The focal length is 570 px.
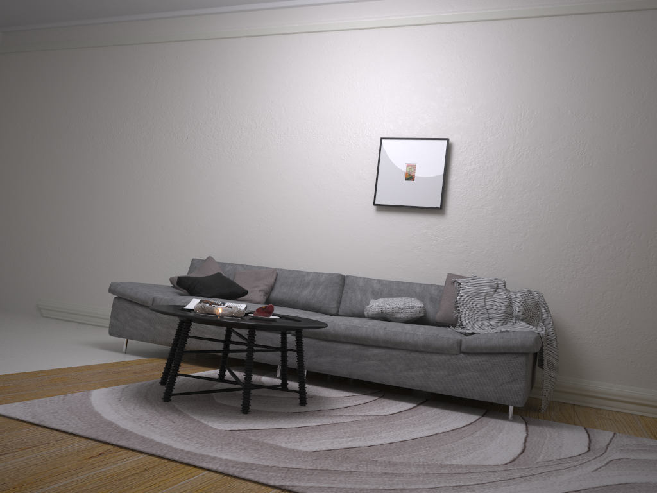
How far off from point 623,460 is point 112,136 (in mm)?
5396

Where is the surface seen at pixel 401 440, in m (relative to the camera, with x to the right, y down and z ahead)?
(0.22, 0.85, 2.49)

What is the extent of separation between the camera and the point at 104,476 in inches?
68.0

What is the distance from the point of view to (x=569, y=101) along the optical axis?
430 centimetres

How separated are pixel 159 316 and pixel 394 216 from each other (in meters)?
1.99

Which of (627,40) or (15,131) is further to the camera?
(15,131)

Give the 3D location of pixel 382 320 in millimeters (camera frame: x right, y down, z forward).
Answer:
(212, 504, 3898)

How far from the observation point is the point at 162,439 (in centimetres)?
213

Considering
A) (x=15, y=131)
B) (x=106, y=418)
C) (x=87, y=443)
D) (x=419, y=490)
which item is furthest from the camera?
(x=15, y=131)

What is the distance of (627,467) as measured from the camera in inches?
96.8

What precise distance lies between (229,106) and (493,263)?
113 inches

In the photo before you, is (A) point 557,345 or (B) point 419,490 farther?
(A) point 557,345

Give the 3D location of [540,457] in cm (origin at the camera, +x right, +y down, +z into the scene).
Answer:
(82, 91, 247)

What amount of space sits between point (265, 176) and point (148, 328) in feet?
5.86

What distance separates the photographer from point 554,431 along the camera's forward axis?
9.97 ft

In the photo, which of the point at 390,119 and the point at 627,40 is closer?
the point at 627,40

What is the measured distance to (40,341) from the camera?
14.2 ft

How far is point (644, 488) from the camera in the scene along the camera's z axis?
2.19m

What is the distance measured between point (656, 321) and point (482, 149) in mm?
1767

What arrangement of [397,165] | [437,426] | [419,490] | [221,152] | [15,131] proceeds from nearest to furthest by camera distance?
[419,490], [437,426], [397,165], [221,152], [15,131]

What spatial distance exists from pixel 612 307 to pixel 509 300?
822 millimetres

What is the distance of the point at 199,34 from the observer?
5589 mm

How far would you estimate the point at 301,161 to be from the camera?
199 inches
